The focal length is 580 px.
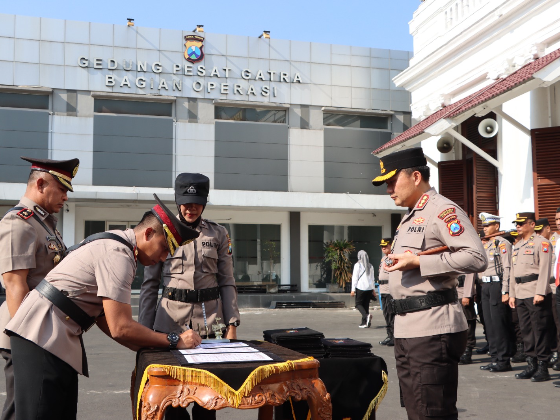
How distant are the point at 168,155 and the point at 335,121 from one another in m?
6.31

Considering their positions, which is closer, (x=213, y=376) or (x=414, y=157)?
(x=213, y=376)

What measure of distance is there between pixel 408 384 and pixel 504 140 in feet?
35.2

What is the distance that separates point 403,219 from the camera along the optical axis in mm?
3774

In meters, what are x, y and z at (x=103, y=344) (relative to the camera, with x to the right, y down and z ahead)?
(-3.11, 2.37, 10.24)

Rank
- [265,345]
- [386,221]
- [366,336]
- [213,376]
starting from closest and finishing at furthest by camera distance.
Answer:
[213,376]
[265,345]
[366,336]
[386,221]

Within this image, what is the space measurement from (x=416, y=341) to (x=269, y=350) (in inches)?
32.4

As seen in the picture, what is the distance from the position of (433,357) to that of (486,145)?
11.9 m

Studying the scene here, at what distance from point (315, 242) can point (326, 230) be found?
631mm

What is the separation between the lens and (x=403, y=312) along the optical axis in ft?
11.1

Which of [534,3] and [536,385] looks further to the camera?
[534,3]

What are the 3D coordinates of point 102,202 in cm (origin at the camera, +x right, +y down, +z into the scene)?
(-593, -26, 1942)

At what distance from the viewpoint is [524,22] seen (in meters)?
12.5

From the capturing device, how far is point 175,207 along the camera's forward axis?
68.1 feet

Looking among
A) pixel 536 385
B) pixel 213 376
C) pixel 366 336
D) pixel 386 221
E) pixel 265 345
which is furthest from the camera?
pixel 386 221

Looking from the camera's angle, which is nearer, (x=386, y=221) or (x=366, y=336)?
(x=366, y=336)

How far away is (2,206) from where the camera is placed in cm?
1949

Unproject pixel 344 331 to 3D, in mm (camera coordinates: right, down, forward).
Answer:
(1348, 2529, 12212)

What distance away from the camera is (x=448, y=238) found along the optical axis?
10.8 ft

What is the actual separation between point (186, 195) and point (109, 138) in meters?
16.8

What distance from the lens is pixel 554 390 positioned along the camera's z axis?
6430mm

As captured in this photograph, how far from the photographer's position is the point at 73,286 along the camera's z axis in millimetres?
2771

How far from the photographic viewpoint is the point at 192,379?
260 centimetres
